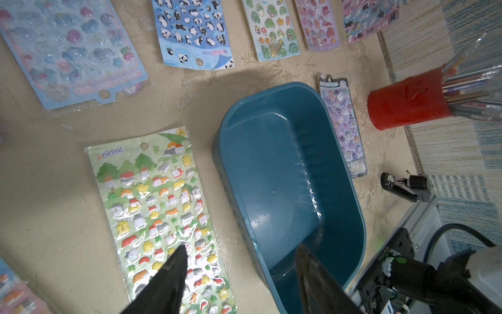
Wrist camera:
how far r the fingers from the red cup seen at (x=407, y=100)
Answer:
42.2 centimeters
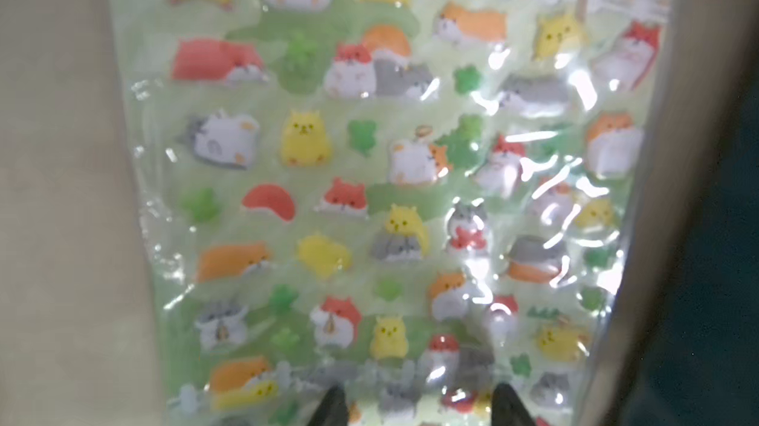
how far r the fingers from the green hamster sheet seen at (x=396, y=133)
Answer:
6.0 centimeters
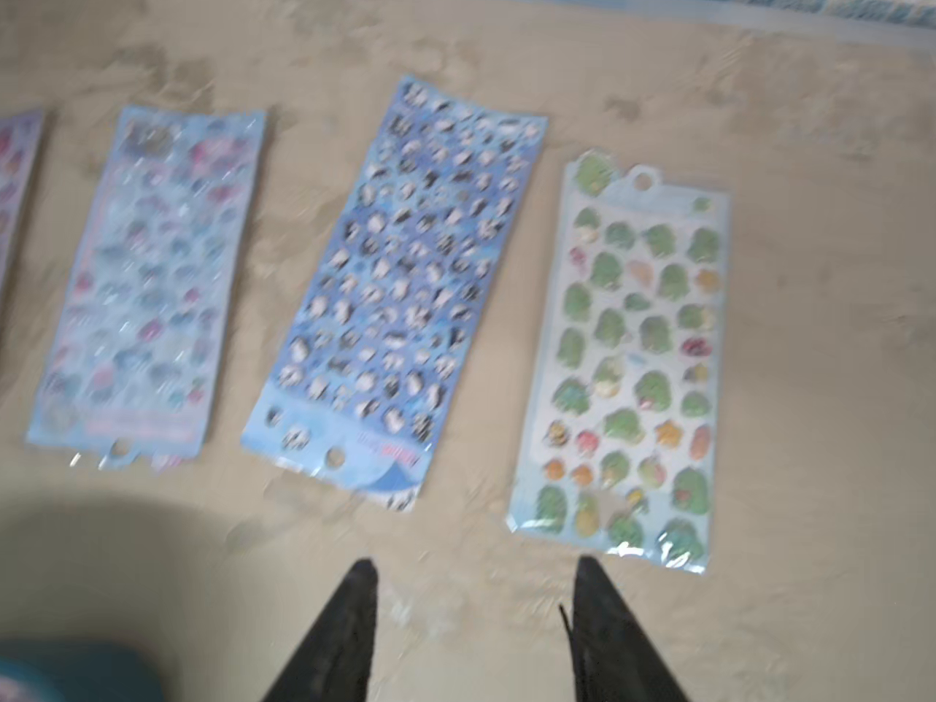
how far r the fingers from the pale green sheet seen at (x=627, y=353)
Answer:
19.2 centimeters
